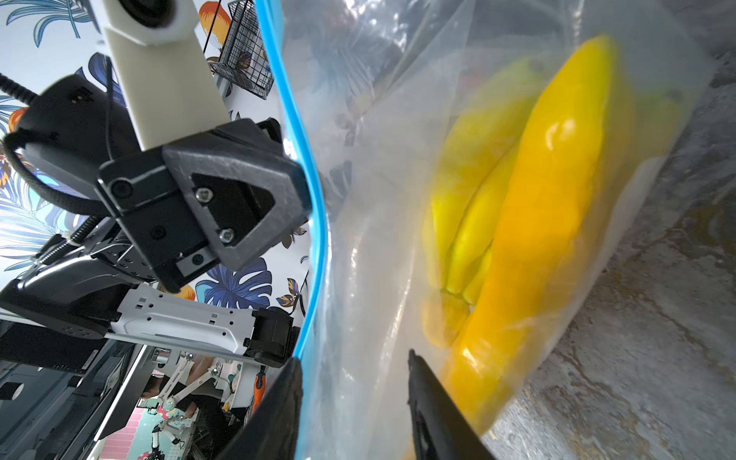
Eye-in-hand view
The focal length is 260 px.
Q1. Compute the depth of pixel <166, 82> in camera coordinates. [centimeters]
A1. Approximately 13.2 cm.

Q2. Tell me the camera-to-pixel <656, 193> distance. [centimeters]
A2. Approximately 16.2 cm.

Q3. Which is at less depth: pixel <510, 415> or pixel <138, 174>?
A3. Pixel <138, 174>.

